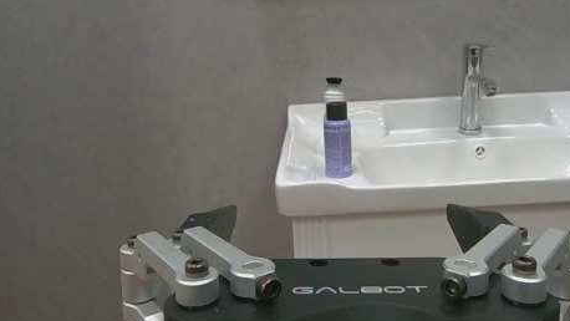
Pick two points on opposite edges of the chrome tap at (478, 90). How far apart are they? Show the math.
Physical size ≈ 19.4 cm
Edge pixels: (476, 134), (482, 44)
Size in pixels = √((482 - 476)² + (134 - 44)²) = 90 px
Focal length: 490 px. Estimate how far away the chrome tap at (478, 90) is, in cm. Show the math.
Distance = focal length × physical size / size in pixels = 490 × 19.4 / 90 = 105.6 cm
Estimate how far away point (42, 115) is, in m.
1.111
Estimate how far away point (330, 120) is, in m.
0.786
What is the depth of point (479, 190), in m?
0.664
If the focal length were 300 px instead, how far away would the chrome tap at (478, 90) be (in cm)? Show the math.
Distance = focal length × physical size / size in pixels = 300 × 19.4 / 90 = 64.7 cm
